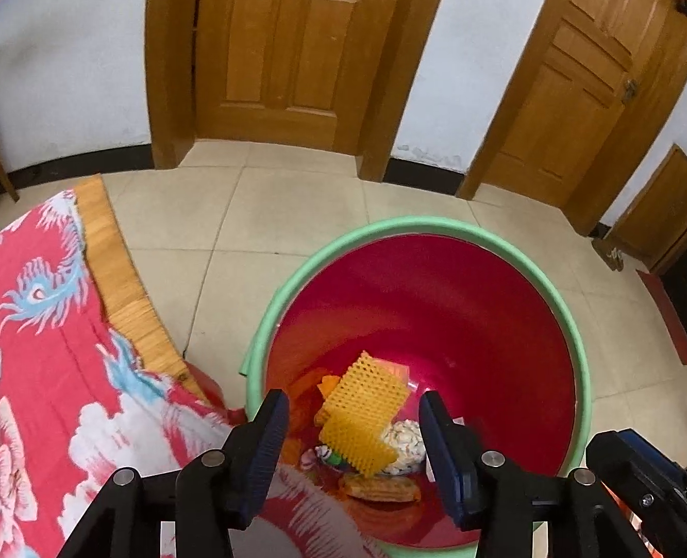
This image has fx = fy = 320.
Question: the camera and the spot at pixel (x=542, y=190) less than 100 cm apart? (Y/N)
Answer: N.

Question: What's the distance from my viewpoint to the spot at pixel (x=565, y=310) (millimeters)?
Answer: Approx. 204 mm.

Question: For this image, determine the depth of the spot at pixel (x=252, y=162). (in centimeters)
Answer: Approx. 125.6 cm.

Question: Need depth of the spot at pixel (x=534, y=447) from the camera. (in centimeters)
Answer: Approx. 19.3 cm.

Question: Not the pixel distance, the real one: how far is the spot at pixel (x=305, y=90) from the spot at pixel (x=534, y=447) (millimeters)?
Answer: Approx. 1420 mm.

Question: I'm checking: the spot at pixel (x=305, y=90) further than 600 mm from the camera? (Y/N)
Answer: Y.

